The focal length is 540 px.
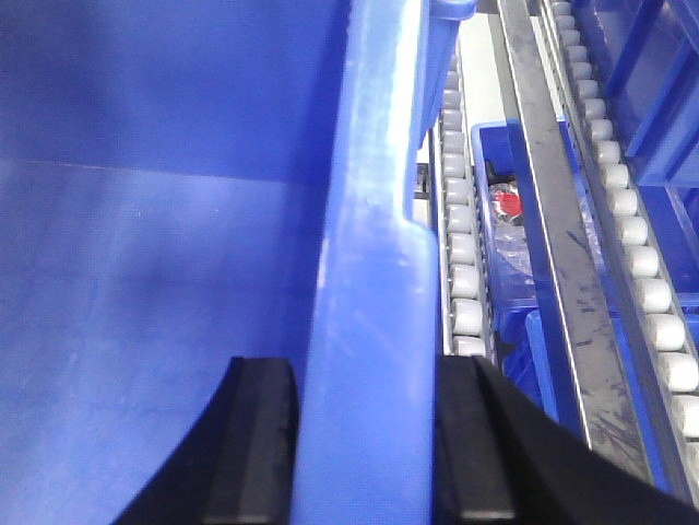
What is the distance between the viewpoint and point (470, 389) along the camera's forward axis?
10.0cm

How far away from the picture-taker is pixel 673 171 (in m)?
0.524

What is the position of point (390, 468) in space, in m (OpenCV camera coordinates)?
(0.006, 0.034, 0.083)

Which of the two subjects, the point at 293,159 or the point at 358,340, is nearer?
the point at 358,340

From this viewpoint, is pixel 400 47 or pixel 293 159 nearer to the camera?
pixel 400 47

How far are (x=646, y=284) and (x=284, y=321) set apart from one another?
0.344 metres

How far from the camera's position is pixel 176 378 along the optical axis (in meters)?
0.260

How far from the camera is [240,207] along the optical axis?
0.303m

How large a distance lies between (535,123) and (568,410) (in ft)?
0.908

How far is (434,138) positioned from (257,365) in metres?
0.569

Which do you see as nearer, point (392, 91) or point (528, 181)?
point (392, 91)

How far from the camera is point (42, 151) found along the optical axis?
0.301 meters

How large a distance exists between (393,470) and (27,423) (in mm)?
233

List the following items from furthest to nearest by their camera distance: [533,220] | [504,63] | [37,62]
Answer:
[504,63] > [533,220] > [37,62]

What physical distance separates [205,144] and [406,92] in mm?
191

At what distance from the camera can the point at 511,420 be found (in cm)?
8.6

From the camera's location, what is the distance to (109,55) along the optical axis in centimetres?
23.9

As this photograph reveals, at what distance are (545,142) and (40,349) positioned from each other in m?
0.446

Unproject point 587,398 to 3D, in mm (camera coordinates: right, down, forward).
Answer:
(174, 111, 396)

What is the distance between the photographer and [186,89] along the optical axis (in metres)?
0.253

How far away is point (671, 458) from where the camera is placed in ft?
1.205

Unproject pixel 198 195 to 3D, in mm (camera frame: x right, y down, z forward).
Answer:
(-85, -29, 304)

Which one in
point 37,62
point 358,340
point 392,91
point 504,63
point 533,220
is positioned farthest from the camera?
point 504,63
